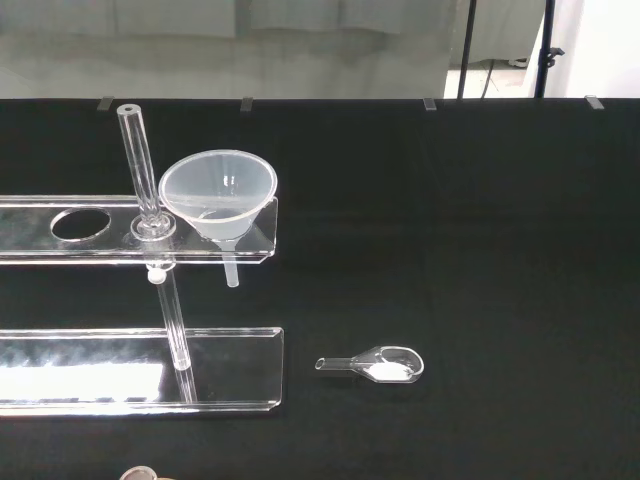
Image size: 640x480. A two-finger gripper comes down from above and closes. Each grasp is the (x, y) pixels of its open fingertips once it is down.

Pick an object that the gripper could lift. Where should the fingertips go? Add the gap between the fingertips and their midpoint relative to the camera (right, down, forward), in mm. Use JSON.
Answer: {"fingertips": [[360, 344], [429, 387]], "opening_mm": 82, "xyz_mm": [70, 124, 609]}

